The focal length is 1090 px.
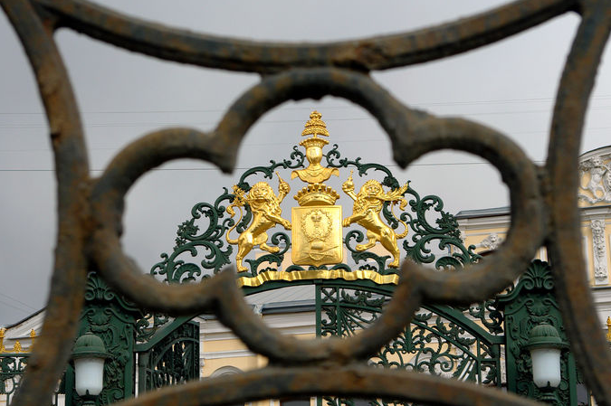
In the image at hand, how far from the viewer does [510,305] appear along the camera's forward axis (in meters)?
8.67

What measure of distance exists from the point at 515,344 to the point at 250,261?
7.52 ft

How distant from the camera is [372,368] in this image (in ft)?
5.19

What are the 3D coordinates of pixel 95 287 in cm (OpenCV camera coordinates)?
(-168, 67, 871)

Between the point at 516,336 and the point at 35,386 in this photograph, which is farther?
the point at 516,336

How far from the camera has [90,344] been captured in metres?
8.45

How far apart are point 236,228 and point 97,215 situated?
7736 mm

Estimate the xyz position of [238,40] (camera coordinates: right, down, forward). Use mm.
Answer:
(-103, -249, 1678)

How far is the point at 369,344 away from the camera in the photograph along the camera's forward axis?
160cm

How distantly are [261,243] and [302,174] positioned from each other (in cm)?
70

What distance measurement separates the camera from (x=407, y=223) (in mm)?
9200

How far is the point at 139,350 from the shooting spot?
884 centimetres

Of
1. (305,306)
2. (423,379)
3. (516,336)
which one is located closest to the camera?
(423,379)

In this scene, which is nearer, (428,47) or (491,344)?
(428,47)

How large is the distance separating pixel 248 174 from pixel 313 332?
1155cm

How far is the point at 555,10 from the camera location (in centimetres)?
168

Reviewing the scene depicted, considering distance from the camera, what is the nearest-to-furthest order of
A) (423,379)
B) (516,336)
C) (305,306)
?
(423,379), (516,336), (305,306)

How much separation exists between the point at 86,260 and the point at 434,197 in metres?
7.63

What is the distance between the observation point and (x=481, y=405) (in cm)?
155

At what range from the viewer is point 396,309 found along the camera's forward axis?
1623 millimetres

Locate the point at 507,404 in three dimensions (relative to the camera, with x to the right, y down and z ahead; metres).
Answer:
(0.29, 0.29, 1.54)

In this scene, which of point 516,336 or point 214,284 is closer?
point 214,284

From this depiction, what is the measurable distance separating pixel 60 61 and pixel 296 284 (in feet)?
24.8
